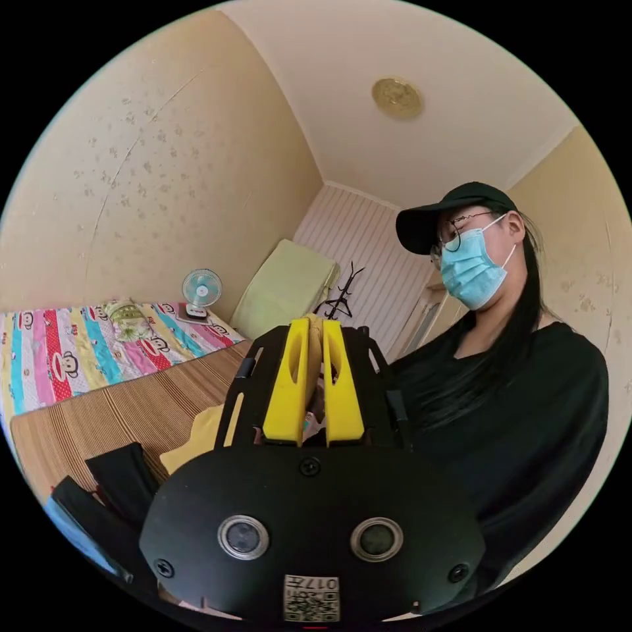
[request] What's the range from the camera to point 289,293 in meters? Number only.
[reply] 2.63
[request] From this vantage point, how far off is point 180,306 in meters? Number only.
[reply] 1.60
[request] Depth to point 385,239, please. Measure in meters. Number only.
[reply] 2.73
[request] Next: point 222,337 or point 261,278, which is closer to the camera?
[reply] point 222,337
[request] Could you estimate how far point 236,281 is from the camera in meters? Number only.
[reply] 2.37
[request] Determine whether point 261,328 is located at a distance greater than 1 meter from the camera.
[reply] Yes.
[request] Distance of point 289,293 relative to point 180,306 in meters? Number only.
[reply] 1.46
